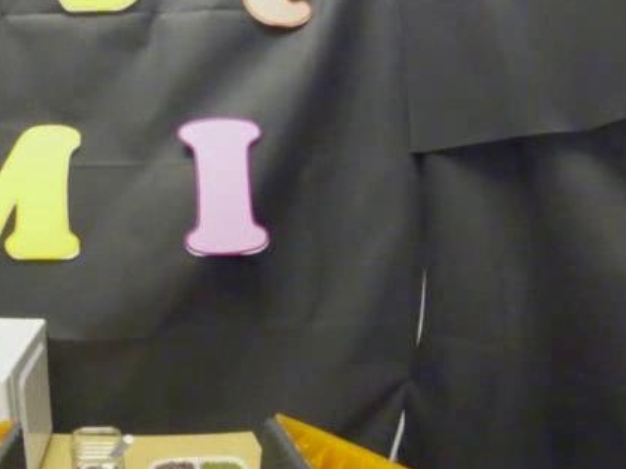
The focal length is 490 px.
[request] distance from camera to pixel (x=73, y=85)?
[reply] 83.4 cm from the camera.
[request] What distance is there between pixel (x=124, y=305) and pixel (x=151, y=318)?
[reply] I'd say 6.0 cm.
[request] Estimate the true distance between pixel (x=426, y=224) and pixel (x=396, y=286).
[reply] About 16.0 cm, straight-line.
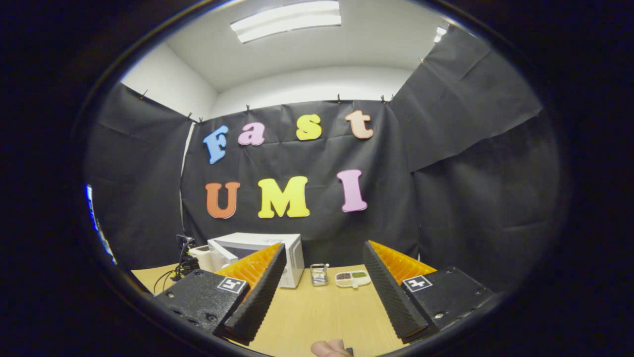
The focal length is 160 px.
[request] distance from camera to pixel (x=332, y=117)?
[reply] 114.1 cm from the camera.
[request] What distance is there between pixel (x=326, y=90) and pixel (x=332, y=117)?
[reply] I'd say 67.6 cm.
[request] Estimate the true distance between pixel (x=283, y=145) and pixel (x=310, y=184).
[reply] About 38.3 cm, straight-line.
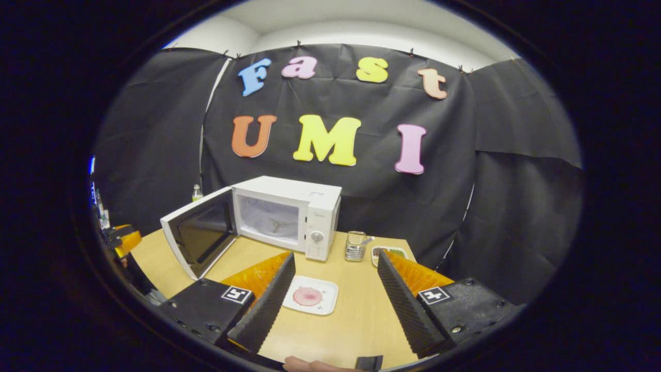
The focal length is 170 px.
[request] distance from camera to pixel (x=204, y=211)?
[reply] 45.6 cm from the camera.
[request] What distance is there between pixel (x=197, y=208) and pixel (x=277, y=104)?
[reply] I'd say 79.3 cm.
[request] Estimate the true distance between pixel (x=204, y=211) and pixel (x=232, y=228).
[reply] About 19.4 cm, straight-line.
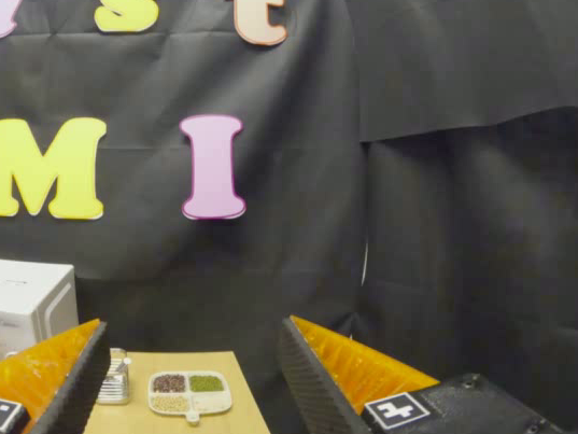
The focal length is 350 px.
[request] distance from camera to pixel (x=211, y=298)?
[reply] 88.7 cm from the camera.
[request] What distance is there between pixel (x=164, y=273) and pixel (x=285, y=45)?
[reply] I'd say 78.8 cm.
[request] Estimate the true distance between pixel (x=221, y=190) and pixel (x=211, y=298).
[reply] About 32.9 cm, straight-line.
